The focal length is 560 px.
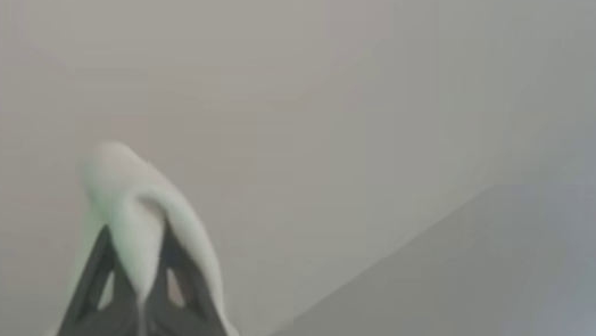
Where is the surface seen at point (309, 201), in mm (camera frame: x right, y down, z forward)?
(8, 28, 503)

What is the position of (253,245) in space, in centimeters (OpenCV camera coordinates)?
(-4.1, 6.9, 51.6)

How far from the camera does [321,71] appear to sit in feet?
1.366

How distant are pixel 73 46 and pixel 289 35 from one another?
14.4 centimetres

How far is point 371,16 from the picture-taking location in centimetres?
41.1

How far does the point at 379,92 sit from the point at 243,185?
127mm

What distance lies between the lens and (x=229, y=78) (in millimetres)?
380

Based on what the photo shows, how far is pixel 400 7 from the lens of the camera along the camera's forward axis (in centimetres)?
42.9

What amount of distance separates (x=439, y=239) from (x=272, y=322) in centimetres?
19.2

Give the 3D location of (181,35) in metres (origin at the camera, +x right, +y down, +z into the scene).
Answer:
(-0.071, -0.083, 0.341)

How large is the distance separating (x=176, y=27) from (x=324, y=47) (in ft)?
0.370

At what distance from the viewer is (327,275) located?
1.945 ft

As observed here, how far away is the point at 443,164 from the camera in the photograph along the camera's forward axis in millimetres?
566

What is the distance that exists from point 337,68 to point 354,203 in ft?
0.494

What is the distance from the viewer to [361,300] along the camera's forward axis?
0.657m

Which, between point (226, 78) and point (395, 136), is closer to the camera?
point (226, 78)

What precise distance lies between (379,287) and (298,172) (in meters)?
0.234

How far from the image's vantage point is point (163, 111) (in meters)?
0.372

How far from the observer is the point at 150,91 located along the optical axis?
357 millimetres
